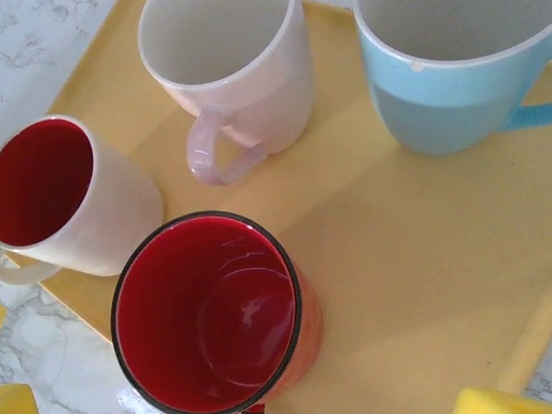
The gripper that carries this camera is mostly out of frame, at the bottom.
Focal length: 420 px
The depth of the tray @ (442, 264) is 230 mm.
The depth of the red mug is 258 mm.
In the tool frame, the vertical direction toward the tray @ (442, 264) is down.
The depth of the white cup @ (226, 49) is 257 mm.
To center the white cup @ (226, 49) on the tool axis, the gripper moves 12 mm left and 74 mm up.
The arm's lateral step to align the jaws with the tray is 108 mm right.
